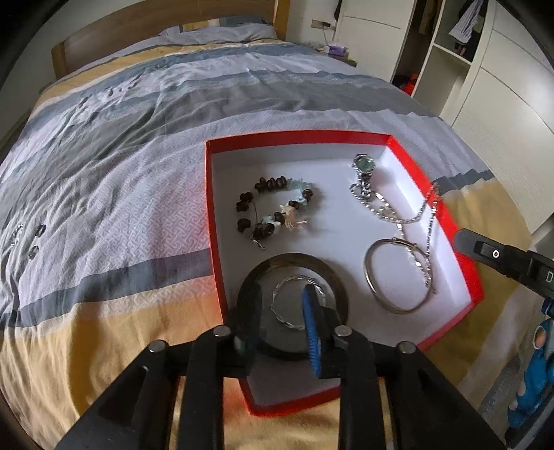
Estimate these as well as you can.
distance camera to the silver watch at pixel (x=364, y=166) (millimeters): 199
point (x=130, y=149) vs point (x=414, y=136) closest: point (x=130, y=149)
camera-nearest of point (x=382, y=307) and the bed at pixel (x=121, y=138): point (x=382, y=307)
